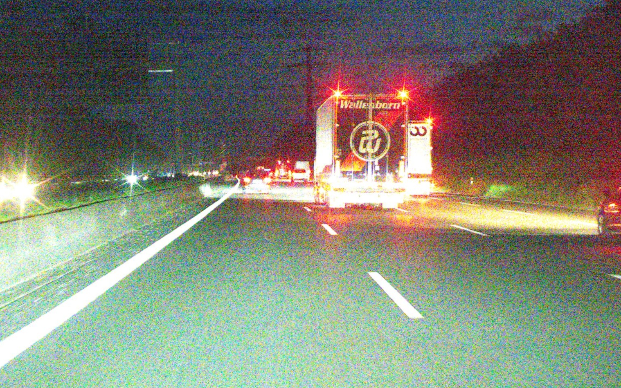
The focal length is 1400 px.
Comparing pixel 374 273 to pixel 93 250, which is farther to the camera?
pixel 93 250

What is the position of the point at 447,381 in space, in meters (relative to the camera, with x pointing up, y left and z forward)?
(-1.36, -1.00, 10.23)

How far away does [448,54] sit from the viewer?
150 ft

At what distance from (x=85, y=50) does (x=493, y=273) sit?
60.2 metres

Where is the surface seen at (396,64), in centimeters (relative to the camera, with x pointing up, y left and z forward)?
(418, -279, 4568)

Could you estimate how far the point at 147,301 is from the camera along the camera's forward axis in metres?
16.4

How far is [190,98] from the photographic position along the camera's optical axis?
7740cm

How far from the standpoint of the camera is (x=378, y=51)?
45809mm

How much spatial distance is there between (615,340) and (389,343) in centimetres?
214

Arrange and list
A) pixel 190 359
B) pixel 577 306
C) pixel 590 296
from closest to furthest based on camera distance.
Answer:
pixel 190 359, pixel 577 306, pixel 590 296

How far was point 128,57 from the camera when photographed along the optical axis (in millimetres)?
78507

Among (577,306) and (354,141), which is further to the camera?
(354,141)

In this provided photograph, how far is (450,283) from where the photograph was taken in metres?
19.3

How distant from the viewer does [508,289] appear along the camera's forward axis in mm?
18417

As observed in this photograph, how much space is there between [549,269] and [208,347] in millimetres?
10823

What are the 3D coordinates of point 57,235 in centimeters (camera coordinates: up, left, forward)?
(-63, 387, 2136)

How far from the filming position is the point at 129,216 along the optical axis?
31922 millimetres

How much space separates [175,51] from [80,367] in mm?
67272

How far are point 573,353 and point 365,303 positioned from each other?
4480 mm

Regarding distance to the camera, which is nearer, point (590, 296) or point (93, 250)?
point (590, 296)

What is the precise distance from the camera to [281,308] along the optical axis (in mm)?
15705

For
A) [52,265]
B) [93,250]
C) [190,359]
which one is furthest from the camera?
[93,250]

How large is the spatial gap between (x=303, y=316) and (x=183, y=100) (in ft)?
207
